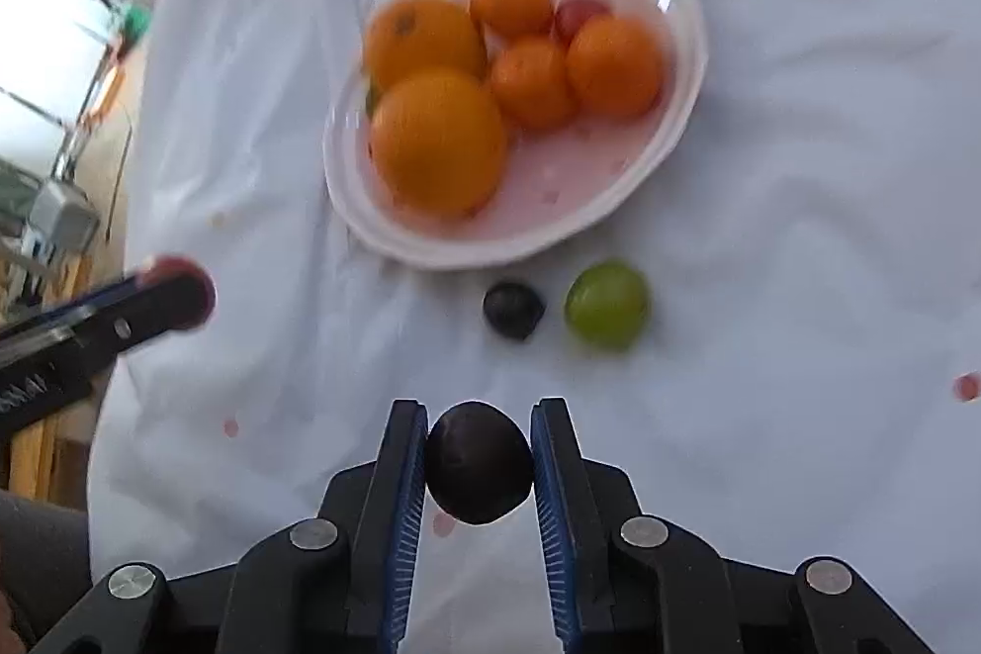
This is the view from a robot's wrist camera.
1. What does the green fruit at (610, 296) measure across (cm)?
3.0 cm
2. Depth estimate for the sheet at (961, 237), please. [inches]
6.5 in
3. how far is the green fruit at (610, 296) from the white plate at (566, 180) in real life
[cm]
7.2 cm
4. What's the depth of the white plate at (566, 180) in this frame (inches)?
10.5 in
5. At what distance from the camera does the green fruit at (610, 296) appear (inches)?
8.4 in
